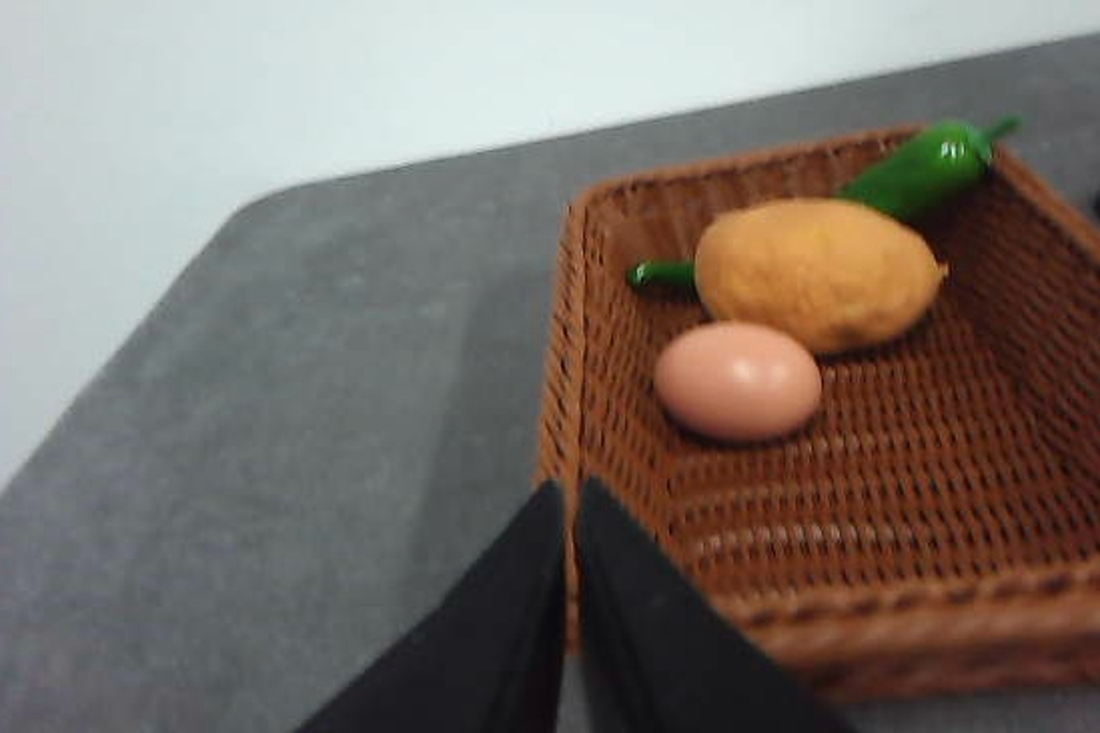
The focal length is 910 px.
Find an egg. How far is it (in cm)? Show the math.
Location: (732, 381)
Edges: (654, 381), (820, 381)
Span in the image = 820 − 654 = 166 px
Physical span ≈ 5.8 cm
Distance = focal length × physical span ÷ span in the image = 910 × 5.8 ÷ 166 = 31.8 cm
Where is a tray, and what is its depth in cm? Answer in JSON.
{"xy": [978, 521], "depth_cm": 28.3}
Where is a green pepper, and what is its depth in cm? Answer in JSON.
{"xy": [942, 161], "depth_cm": 38.1}
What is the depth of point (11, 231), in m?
0.729
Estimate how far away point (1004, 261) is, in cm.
36.1
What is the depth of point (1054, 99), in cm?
60.5
